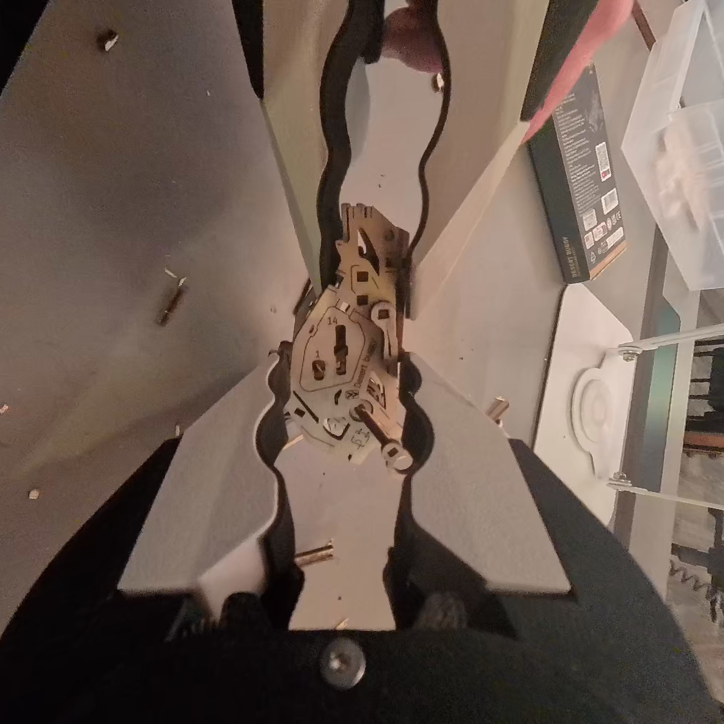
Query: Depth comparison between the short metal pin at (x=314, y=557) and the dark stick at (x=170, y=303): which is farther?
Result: I think the short metal pin.
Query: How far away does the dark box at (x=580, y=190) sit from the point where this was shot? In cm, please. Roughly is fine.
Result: Depth: 36 cm.
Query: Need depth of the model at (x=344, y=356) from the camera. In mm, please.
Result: Somewhere near 142 mm.
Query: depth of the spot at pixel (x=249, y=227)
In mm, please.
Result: I'd say 207 mm.
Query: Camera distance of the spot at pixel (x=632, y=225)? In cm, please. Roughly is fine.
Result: Close to 49 cm.
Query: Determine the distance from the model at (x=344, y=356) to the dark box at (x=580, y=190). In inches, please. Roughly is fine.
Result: Around 13 in.
